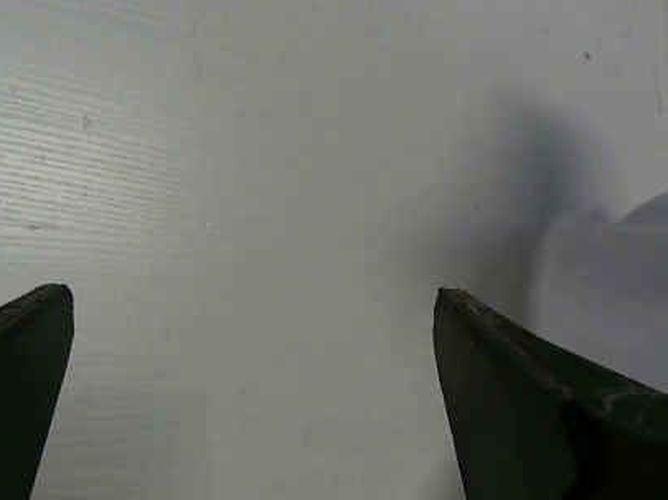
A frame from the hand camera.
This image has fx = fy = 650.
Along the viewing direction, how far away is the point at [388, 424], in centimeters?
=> 37.2 cm
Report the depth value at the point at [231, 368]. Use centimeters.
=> 31.2 cm
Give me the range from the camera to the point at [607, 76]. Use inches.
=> 21.3 in
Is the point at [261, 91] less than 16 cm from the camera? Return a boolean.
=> false
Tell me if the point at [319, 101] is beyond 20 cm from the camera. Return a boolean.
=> true
